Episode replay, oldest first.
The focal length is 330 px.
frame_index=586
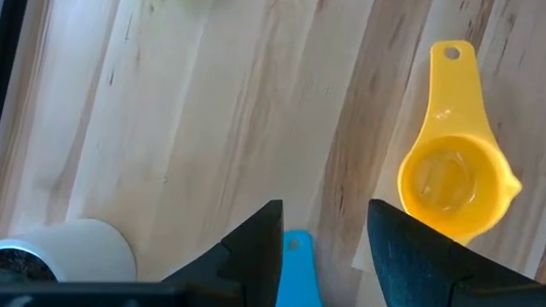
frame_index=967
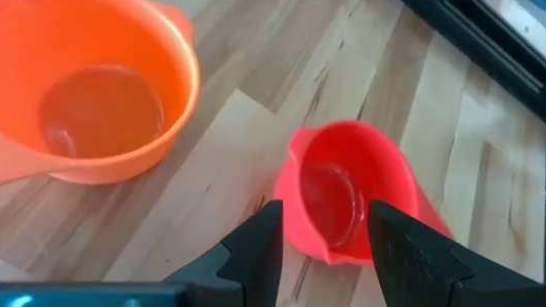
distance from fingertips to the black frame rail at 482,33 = 34.3 cm.
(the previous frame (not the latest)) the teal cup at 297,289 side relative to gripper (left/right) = Left.
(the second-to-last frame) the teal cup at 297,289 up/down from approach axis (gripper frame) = 12.7 cm down.
